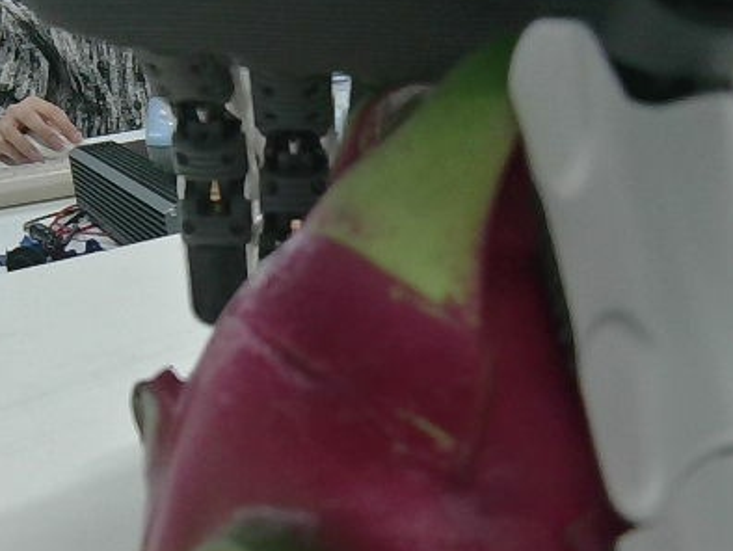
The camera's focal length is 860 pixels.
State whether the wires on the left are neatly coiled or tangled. Loosely tangled
How far away from the viewer does the fruit at pixel (393, 494) sit? Give it in centimeters. Tell me briefly. About 8.2 centimetres.
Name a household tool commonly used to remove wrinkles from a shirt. A clothes iron
For this image, determine the depth of the point at (421, 142). Give it in centimeters. Tell me briefly. Its depth is about 8.5 centimetres.
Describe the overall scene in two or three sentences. A dragon fruit with pinkish-red skin and green-tipped scales fills much of the view, with black robotic fingers behind it and a pale grey gripper part on the right. Below and behind is a white table, with a black ridged box and some tangled wires at the left. A person's hand and patterned clothing are visible in the upper left background.
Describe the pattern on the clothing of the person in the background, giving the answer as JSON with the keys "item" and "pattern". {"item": "clothing", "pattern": "irregular black and whitish-grey mottled print"}
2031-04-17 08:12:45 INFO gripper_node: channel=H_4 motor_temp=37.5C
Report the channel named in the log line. H_4
